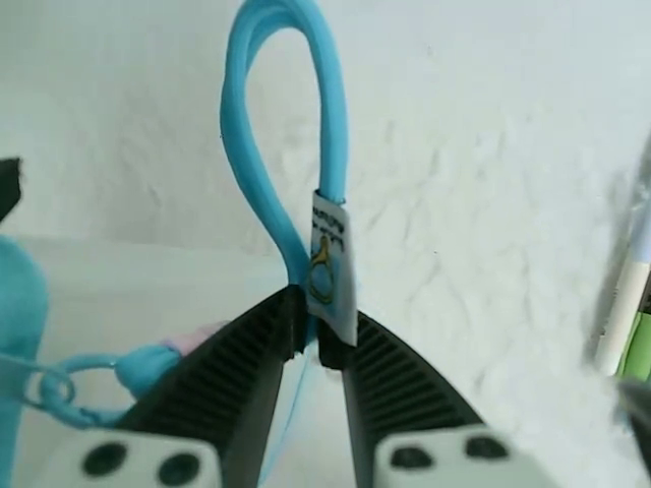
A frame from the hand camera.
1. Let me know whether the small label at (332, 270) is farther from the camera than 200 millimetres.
no
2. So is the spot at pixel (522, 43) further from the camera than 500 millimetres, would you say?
no
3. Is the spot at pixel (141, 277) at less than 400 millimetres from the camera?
yes
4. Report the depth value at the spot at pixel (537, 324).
254 millimetres
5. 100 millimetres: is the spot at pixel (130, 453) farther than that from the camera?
no
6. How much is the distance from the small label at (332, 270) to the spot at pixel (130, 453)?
56 millimetres
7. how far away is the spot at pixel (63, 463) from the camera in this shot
69 millimetres
